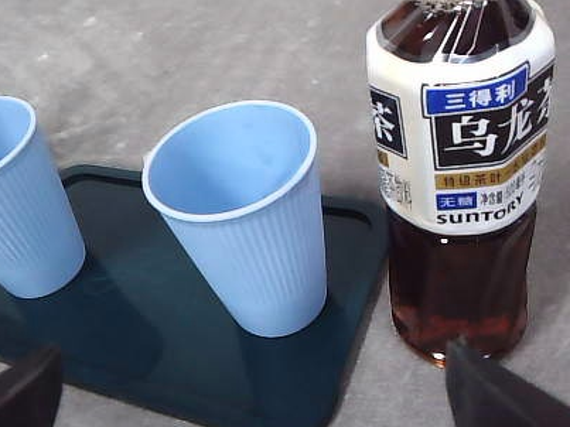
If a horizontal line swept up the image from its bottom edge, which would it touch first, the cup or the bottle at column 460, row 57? the cup
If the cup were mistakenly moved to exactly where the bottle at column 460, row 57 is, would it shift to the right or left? right
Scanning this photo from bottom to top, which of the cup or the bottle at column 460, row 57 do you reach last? the bottle
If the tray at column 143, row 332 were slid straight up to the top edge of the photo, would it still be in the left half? yes
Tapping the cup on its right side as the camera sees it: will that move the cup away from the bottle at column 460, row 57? yes
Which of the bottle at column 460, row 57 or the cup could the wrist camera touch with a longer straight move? the cup
